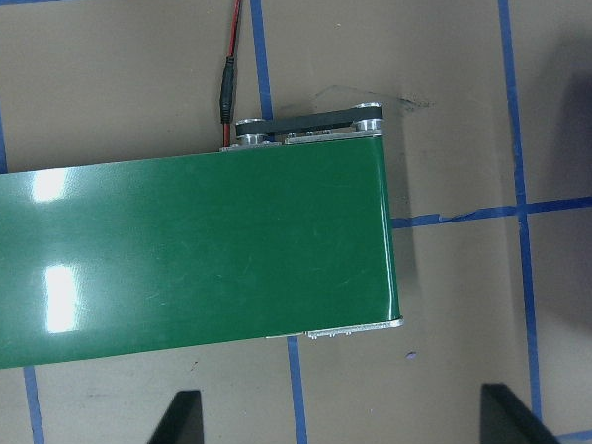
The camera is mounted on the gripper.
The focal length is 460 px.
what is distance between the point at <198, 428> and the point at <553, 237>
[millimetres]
Around 416mm.
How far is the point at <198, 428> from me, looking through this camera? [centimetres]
Around 14.1cm.
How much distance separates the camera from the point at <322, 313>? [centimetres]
Around 36.3cm.
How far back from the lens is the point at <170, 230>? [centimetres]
Around 35.7cm.
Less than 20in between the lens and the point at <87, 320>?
Yep.
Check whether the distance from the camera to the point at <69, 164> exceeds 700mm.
Nope.
